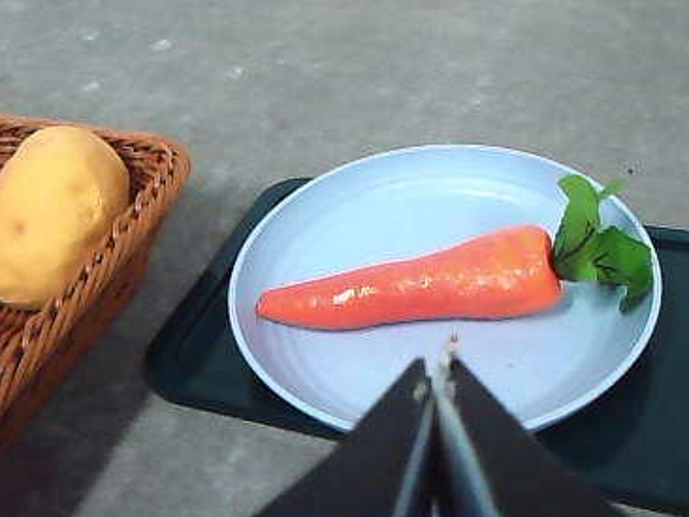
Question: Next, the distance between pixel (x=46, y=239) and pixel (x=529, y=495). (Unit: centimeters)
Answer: 33.7 centimeters

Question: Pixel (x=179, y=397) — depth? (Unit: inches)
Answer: 15.4 inches

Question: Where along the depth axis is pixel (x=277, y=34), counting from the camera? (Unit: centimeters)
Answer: 66.3 centimeters

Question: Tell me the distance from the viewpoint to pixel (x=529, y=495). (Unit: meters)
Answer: 0.087 meters

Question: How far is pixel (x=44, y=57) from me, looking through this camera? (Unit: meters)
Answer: 0.673 meters

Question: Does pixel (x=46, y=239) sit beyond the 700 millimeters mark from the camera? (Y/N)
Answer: N

